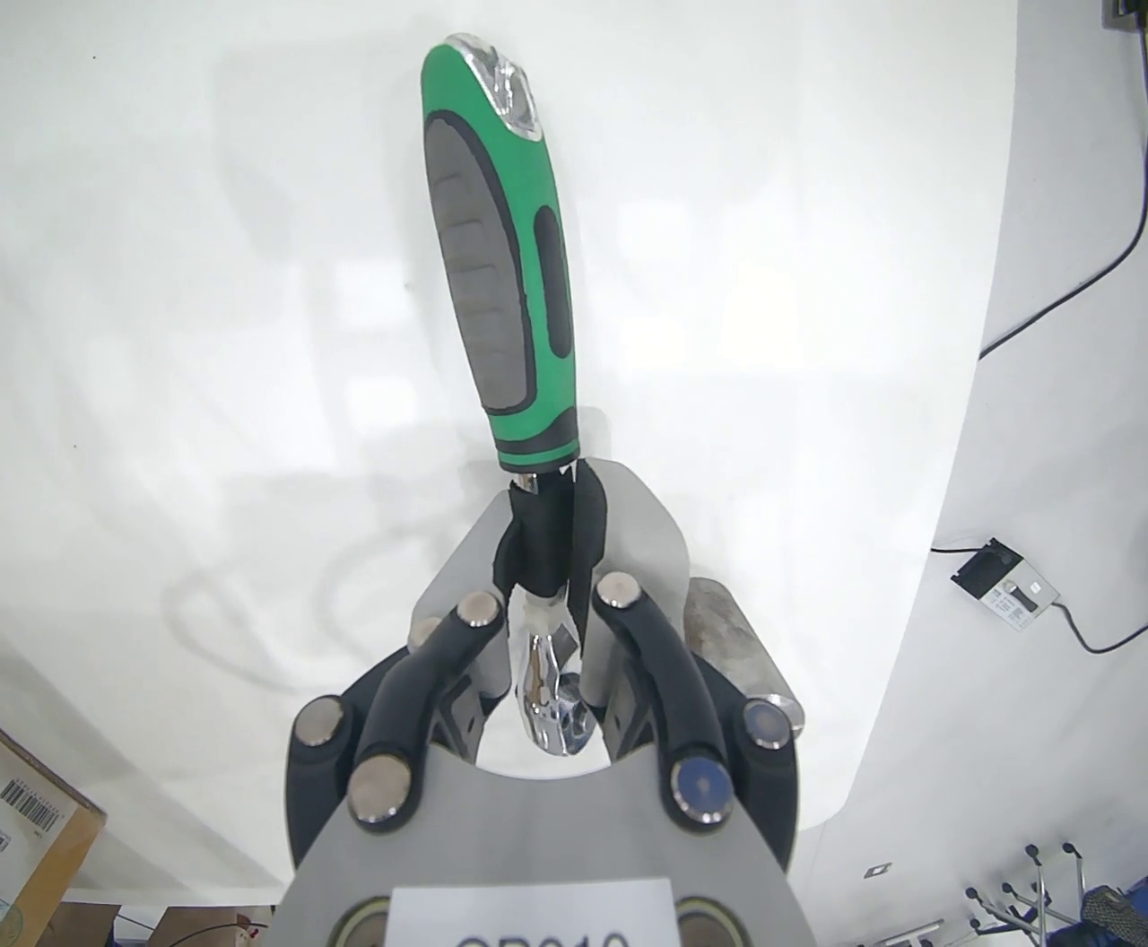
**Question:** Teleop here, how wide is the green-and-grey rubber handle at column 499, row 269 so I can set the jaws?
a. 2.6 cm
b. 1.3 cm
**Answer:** a

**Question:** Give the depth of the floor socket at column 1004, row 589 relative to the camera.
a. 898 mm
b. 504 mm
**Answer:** a

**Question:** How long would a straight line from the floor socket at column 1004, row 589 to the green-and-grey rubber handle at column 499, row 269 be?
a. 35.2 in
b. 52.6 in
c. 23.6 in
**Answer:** b

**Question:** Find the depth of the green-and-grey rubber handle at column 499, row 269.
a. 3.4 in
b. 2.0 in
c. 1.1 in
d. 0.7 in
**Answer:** a

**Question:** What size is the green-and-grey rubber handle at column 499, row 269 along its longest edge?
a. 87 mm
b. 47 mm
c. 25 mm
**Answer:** a

